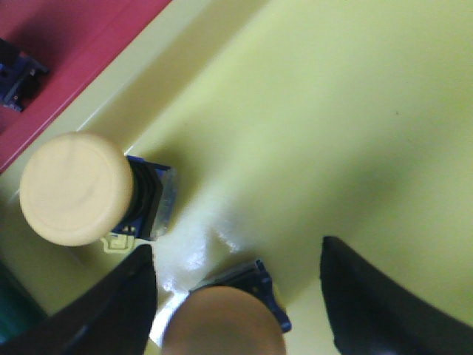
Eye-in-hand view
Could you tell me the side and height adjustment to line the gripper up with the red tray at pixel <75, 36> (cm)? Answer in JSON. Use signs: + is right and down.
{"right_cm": -9.6, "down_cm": -6.8}

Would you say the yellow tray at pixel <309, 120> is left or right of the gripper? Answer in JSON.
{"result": "right"}

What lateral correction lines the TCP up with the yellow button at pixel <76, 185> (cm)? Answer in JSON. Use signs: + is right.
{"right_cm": -5.5}

